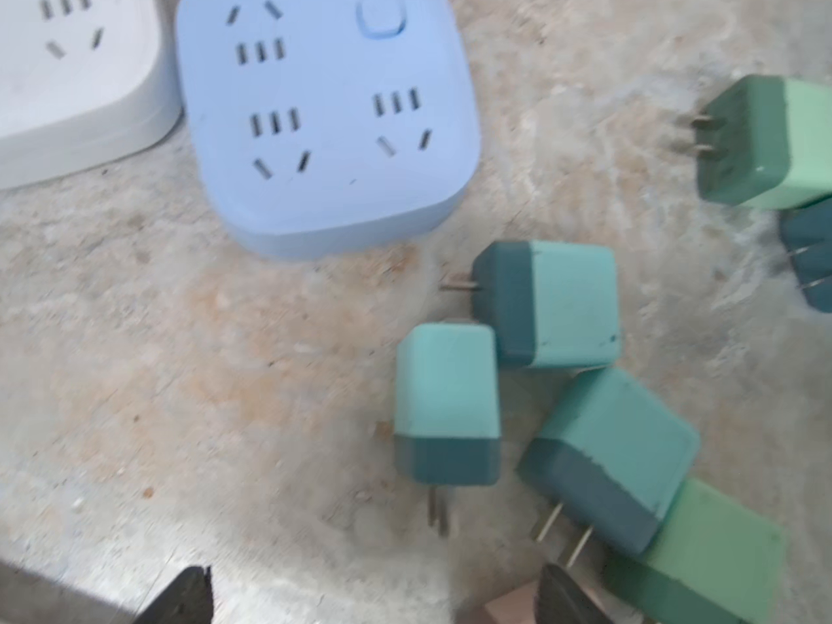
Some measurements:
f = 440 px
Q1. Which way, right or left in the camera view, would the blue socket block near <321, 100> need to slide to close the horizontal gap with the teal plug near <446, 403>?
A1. Right.

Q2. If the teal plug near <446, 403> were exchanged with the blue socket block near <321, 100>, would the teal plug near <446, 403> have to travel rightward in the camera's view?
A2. No.

